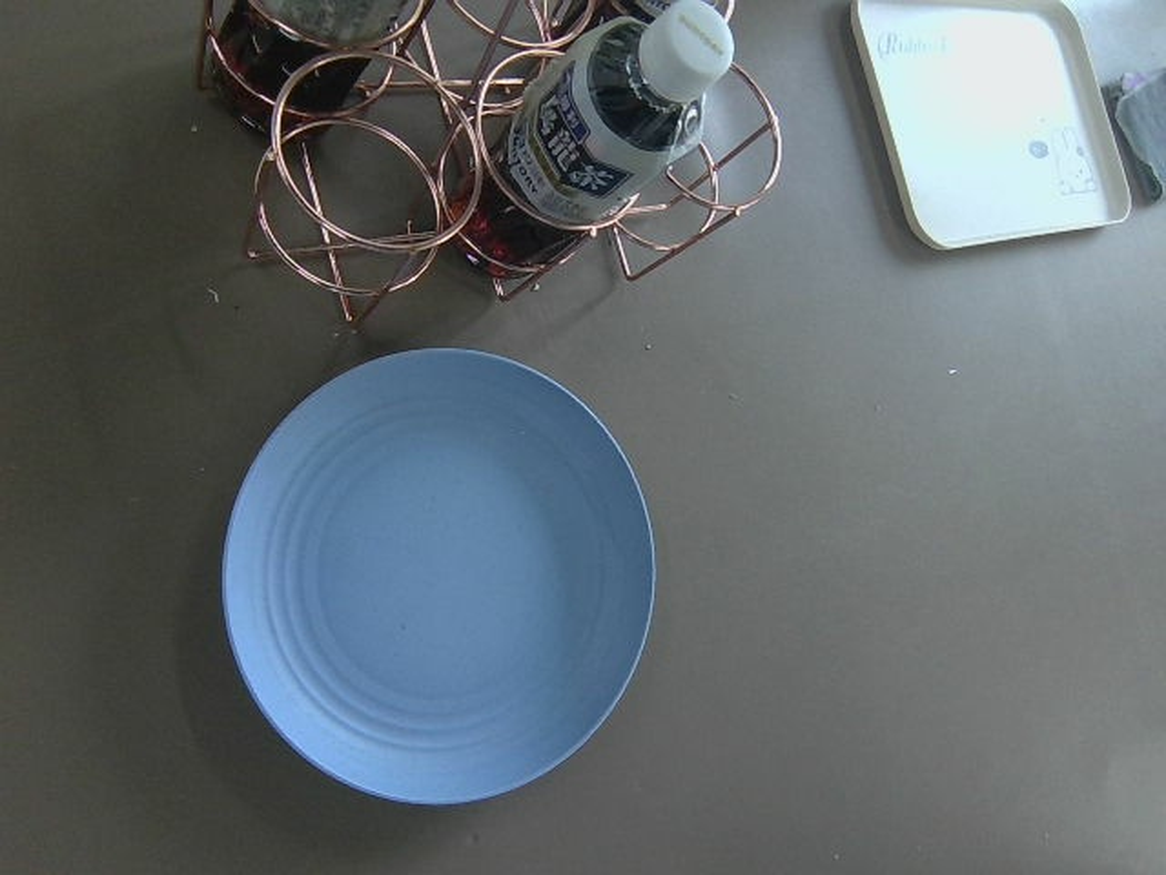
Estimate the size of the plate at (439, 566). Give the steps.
Actual size ≈ 22.3 cm
Opposite edges: (439, 350), (439, 802)
Size in pixels = 802 − 350 = 452 px
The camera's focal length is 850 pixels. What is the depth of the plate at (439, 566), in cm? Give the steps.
Depth = focal length × actual size ÷ size in pixels = 850 × 22.3 ÷ 452 = 41.9 cm
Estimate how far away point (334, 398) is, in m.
0.412
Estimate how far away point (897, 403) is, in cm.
61.6
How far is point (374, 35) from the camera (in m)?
0.358
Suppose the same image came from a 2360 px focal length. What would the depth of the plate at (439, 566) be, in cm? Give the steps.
Depth = focal length × actual size ÷ size in pixels = 2360 × 22.3 ÷ 452 = 116.4 cm
